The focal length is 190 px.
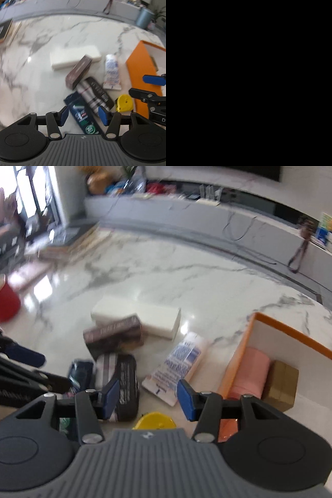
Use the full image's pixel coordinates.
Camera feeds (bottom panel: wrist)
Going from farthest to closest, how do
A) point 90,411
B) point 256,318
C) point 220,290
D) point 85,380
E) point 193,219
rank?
1. point 193,219
2. point 220,290
3. point 85,380
4. point 256,318
5. point 90,411

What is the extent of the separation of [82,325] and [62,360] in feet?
0.282

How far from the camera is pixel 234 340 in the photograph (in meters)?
0.340

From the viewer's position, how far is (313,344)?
193 mm

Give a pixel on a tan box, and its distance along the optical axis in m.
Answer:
[280, 386], 0.216 m

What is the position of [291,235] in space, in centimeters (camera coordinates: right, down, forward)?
(104.6, -79.0, 116.7)

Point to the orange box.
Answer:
[305,340]

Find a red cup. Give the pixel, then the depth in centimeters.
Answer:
[0,301], 31.9 centimeters

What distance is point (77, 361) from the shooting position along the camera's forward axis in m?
0.272

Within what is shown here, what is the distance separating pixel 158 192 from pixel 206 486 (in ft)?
7.482

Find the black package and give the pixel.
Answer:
(121, 383)

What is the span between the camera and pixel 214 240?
1.563 meters

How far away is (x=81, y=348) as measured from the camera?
32.3 cm

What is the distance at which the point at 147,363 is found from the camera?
0.308 meters

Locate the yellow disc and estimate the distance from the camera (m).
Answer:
(154, 420), 0.229 m

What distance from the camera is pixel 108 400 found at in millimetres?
101

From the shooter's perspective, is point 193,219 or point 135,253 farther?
point 193,219

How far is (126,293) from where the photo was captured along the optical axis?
42.1cm

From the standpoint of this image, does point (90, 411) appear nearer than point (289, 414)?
Yes

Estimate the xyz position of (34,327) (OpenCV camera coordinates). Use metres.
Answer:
(-0.290, -0.012, 0.354)

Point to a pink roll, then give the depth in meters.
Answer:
[251, 373], 0.235 meters

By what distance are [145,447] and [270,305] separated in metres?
0.453

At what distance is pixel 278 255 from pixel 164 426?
169.8 cm
